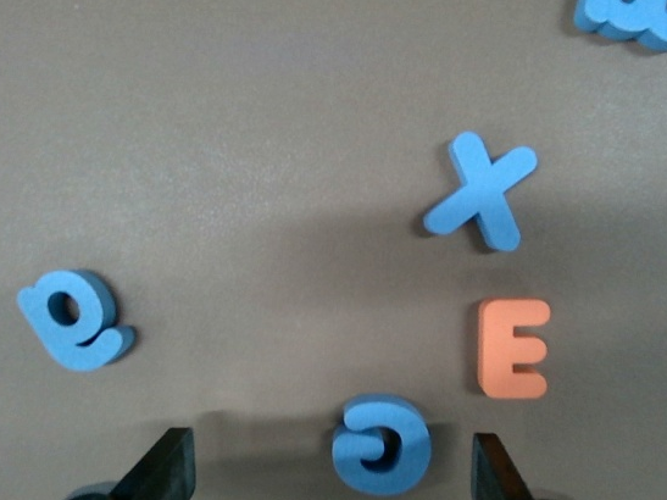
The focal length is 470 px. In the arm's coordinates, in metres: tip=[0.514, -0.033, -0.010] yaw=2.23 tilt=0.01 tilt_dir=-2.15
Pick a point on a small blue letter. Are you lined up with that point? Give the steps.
Small blue letter: at (379, 466)
Where the gripper would land: (333, 454)
Offset right in the image ≈ 0.016 m
Offset up in the image ≈ -0.001 m
Image right, in the arm's axes = (cos(yaw), sin(yaw)) = (cos(2.23), sin(2.23)) = (-0.612, 0.790)
Image up, in the arm's axes = (-sin(yaw), cos(yaw)) = (-0.790, -0.612)
Move = offset right × image right + offset up × image up = 0.016 × (-0.612, 0.790) + (-0.001) × (-0.790, -0.612) = (-0.009, 0.013) m
Target = tip + move = (0.514, -0.033) + (-0.009, 0.013) = (0.505, -0.020) m
Distance to move = √((-0.009)² + 0.013²) = 0.016 m
Lined up (within 0.02 m)? 0.016 < 0.02, so yes
